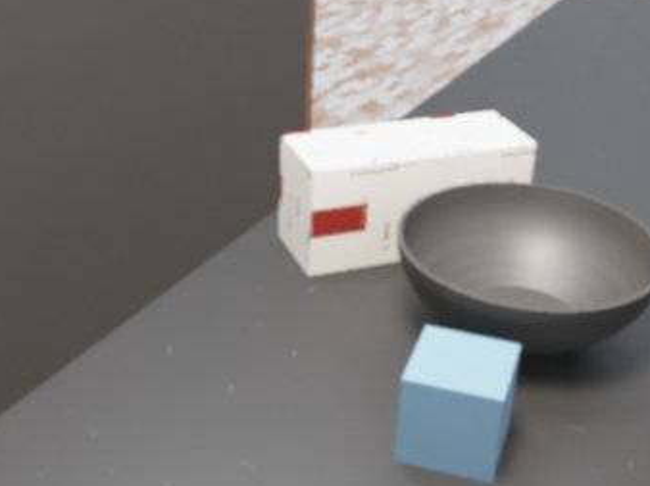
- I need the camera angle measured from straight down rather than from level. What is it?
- around 61 degrees
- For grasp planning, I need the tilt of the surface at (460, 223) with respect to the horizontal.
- around 60 degrees
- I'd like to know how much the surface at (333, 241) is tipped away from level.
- around 90 degrees
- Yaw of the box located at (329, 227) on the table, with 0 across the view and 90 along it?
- around 21 degrees
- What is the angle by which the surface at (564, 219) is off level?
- around 67 degrees
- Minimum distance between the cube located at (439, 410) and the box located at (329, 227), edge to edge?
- around 11.7 cm
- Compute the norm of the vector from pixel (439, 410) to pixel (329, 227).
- around 16.0 cm
